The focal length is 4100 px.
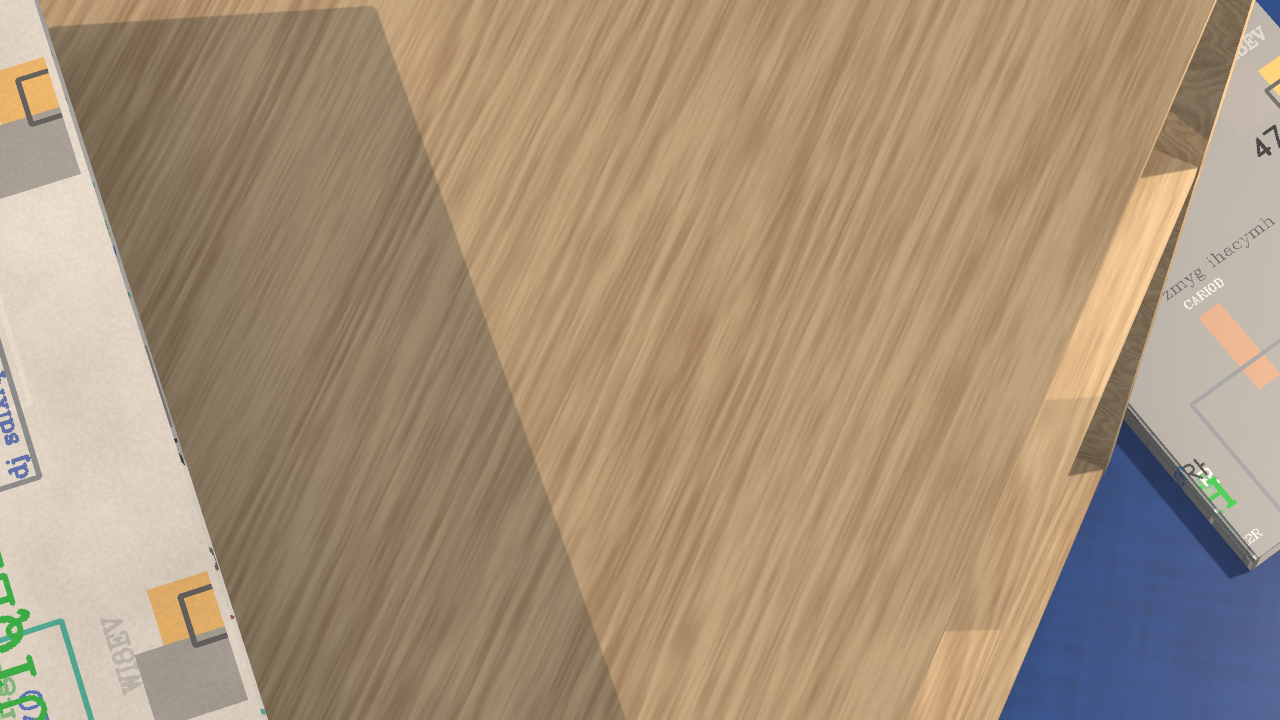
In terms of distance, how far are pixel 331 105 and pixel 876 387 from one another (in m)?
0.13

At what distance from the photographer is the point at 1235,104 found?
136.2 cm

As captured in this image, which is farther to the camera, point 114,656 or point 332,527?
point 332,527

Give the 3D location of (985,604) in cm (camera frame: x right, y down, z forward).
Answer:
(8.9, 6.3, 105.1)

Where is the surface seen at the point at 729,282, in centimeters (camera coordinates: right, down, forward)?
(1.8, -1.5, 82.0)

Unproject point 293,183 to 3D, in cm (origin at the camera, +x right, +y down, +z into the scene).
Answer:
(-7.0, -3.6, 82.8)

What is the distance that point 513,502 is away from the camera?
0.80 metres

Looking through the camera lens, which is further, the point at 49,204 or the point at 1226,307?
the point at 1226,307

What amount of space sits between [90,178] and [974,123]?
0.18 meters

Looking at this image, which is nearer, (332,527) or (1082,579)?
(332,527)

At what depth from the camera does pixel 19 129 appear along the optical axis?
0.79 metres

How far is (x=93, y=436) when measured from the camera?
76.6 centimetres

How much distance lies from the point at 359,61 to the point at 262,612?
119mm

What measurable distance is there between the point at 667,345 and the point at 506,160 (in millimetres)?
52

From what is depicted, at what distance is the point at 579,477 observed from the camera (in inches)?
31.71

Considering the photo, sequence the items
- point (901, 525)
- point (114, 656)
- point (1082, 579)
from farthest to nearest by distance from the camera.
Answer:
point (1082, 579), point (901, 525), point (114, 656)

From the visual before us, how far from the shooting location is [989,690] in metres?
1.30

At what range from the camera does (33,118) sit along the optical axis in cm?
78.9

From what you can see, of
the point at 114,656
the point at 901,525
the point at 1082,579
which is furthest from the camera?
the point at 1082,579

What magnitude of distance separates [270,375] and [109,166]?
57 millimetres

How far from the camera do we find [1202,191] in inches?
53.19

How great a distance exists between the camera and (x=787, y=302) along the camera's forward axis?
818 millimetres

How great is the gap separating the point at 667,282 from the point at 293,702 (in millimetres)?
113
